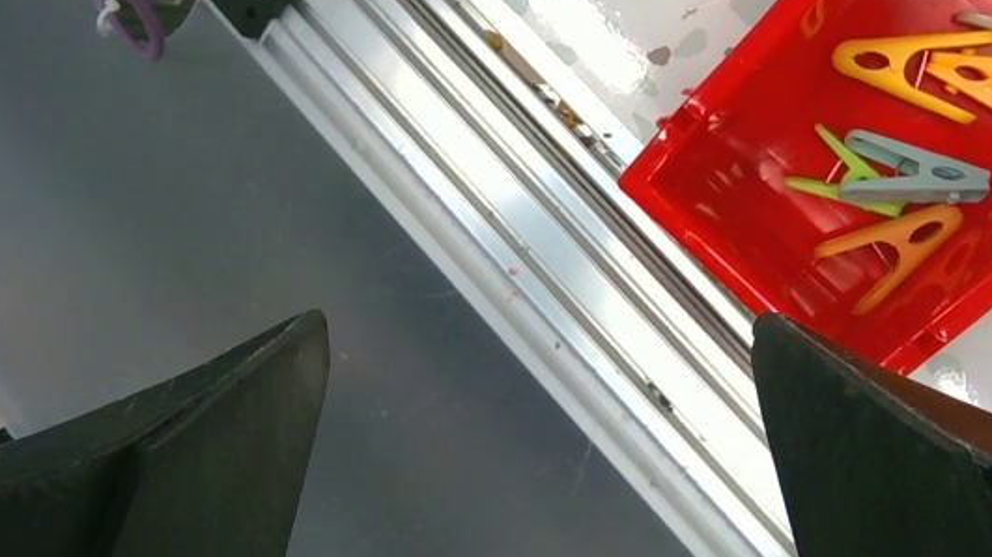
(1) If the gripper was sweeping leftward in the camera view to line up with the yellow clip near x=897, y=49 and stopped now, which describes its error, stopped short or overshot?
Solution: Overshot
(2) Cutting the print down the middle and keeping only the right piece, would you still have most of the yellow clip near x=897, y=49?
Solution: Yes
